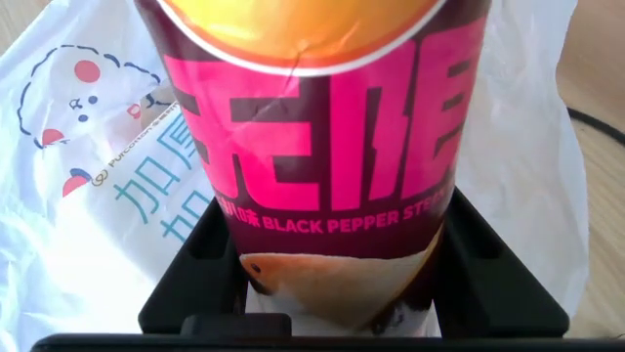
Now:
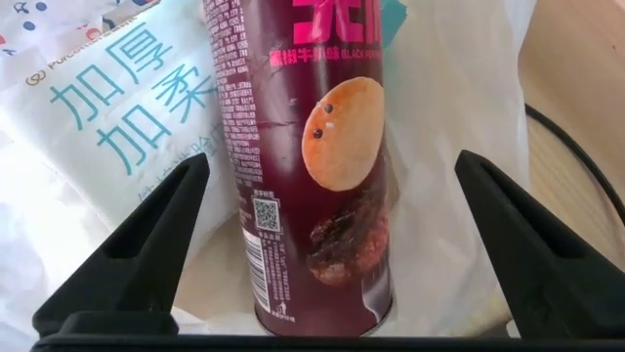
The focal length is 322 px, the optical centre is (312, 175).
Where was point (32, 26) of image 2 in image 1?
[85, 118]
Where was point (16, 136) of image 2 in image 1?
[90, 236]
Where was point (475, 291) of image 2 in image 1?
hidden
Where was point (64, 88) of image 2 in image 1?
[126, 184]
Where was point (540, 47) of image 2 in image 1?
[578, 43]
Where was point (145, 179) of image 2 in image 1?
hidden
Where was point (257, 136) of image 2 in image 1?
moved
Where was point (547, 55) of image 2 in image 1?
[586, 50]
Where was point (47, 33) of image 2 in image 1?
[97, 120]
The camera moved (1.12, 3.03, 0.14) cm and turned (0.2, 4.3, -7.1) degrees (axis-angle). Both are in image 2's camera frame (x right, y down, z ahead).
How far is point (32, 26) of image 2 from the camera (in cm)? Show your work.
Match in image 1: (85, 118)
Lens distortion: small
With the camera's turn undone = (85, 118) rotated by (-0.2, -4.3, 7.1) degrees = (56, 85)
Shift in y = 85 - 26 = 59 px
Pixels from centre = 85 - 175 = -90 px
Depth = (focal length * move down - pixels from centre * move ahead) / shift = (322 * 3.03 - (-90) * 0.14) / 59 = (975.66 - (-12.6)) / 59 = 988.26 / 59 = 16.8 cm
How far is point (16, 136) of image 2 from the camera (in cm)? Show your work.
Match in image 1: (90, 236)
Lens distortion: small
With the camera's turn undone = (90, 236) rotated by (-0.2, -4.3, 7.1) degrees = (46, 210)
Shift in y = 210 - 136 = 74 px
Pixels from centre = 210 - 175 = 35 px
Depth = (focal length * move down - pixels from centre * move ahead) / shift = (322 * 3.03 - 35 * 0.14) / 74 = (975.66 - 4.9) / 74 = 970.76 / 74 = 13.1 cm
